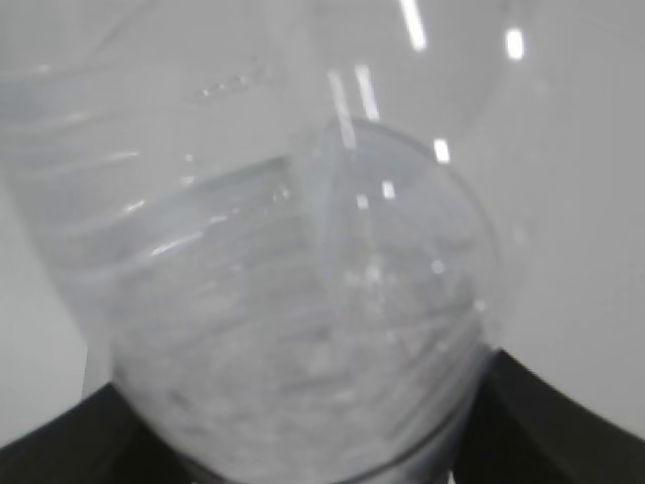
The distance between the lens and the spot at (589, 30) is 287 mm.
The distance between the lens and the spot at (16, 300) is 347 mm.
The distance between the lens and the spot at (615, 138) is 284 mm.
